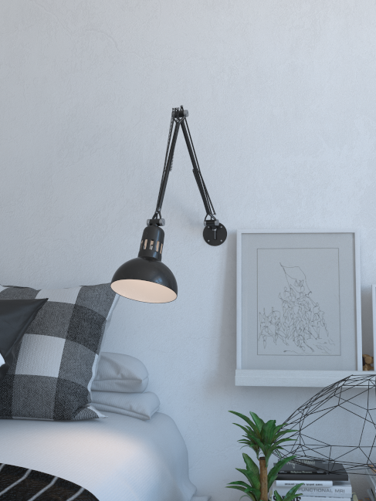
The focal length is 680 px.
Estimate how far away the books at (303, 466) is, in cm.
233.5
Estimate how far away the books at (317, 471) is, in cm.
232.1
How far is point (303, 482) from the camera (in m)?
2.322
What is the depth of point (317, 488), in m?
2.315
